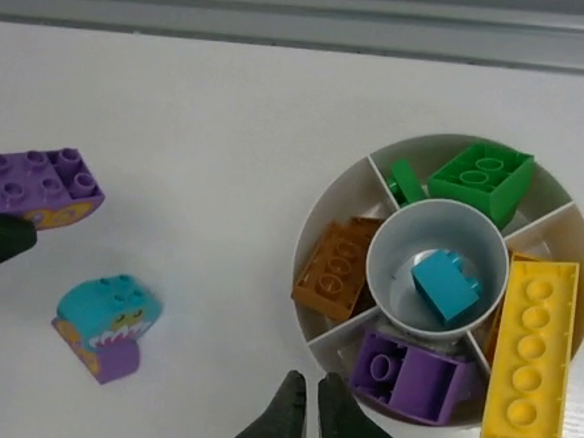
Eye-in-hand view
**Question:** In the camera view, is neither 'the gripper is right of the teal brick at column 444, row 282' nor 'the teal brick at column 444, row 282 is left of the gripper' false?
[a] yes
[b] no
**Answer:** [b]

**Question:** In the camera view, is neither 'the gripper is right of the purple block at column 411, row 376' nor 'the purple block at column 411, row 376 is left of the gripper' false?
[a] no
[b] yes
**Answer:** [a]

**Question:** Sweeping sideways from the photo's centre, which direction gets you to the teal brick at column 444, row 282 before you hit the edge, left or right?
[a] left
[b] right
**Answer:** [b]

